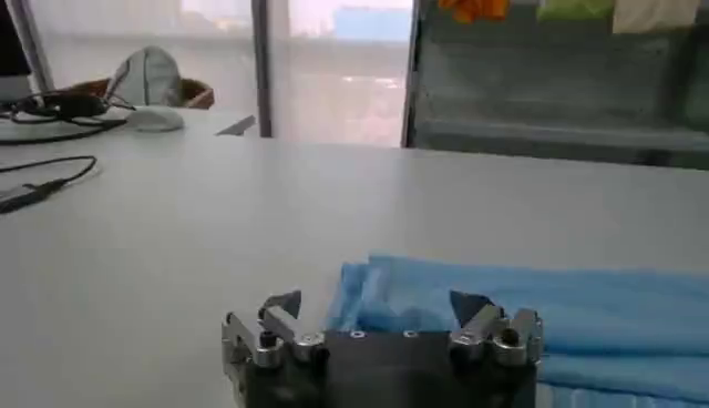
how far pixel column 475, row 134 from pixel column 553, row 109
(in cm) 43.4
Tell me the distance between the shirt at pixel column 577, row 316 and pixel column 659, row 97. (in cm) 151.5
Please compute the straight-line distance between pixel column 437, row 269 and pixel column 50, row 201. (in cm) 41.6
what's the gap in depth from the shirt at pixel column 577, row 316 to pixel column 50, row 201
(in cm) 13.8
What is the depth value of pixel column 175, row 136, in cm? 64.4
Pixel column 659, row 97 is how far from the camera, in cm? 132.8
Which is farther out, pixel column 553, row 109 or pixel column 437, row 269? pixel column 553, row 109
